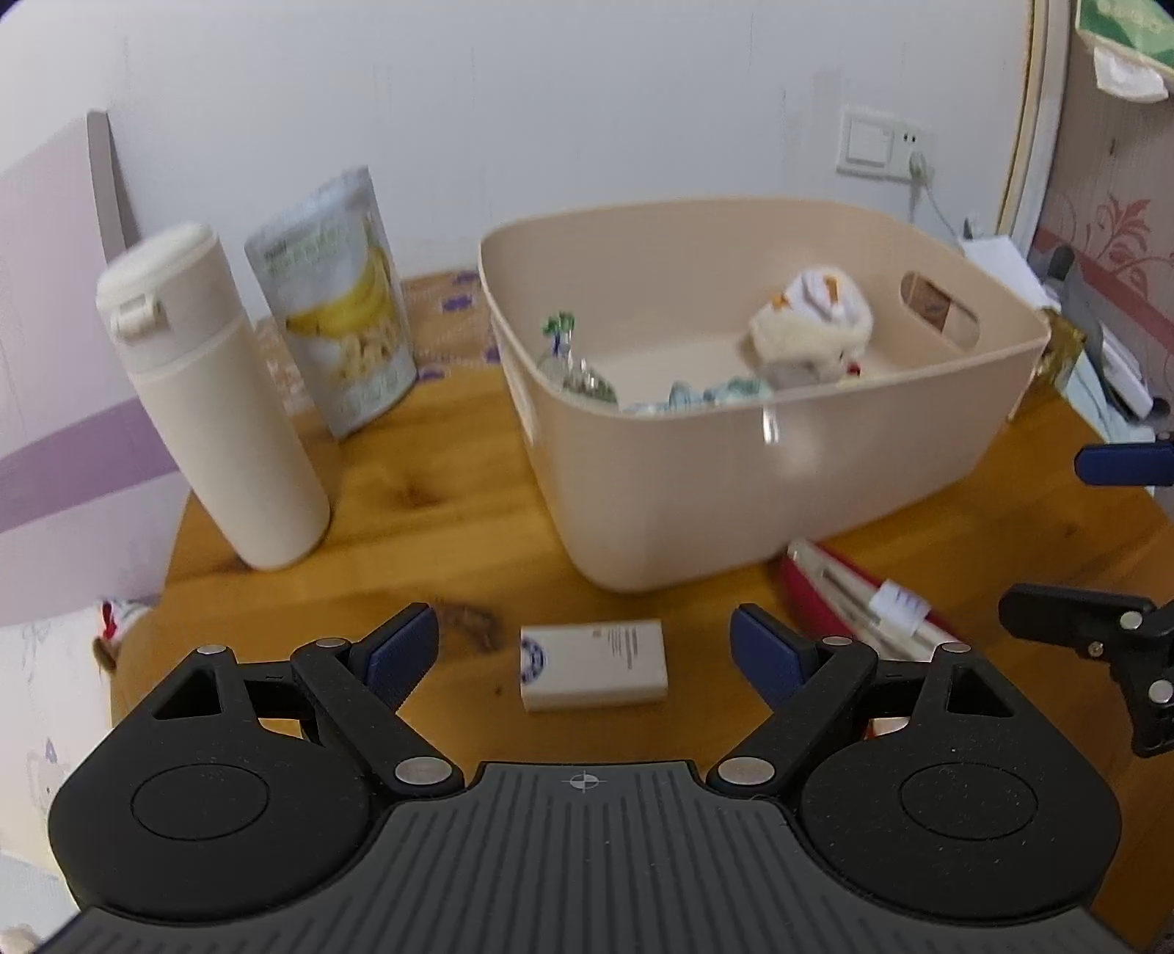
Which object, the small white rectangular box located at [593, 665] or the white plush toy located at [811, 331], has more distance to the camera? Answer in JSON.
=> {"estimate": "white plush toy"}
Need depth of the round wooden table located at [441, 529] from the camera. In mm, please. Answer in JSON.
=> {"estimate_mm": 289}
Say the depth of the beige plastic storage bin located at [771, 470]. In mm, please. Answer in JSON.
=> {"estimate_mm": 192}
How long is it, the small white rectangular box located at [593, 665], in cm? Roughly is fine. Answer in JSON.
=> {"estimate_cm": 6}
